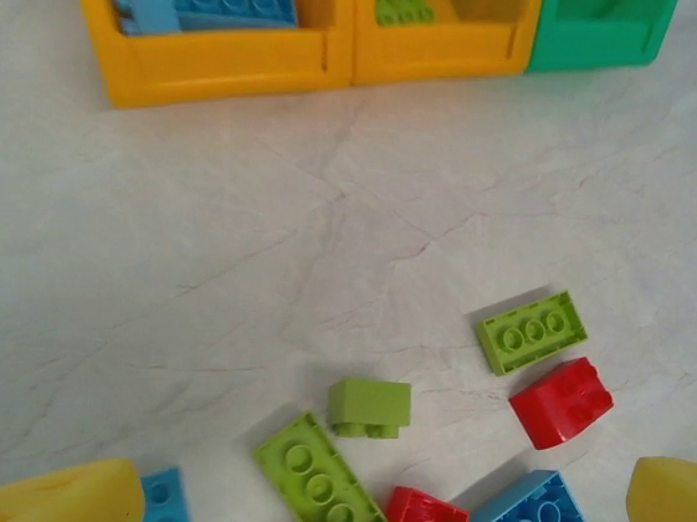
Input: If you cut the photo in half but wanted to keep the red lego @ 554,409, which half would you throw away, right or left?
Options: right | left
Output: left
Input: Would shifting the red lego @ 554,409 to the right, in the camera's view, reduce its clearance from the lime green lego @ 301,460?
Options: yes | no
Output: no
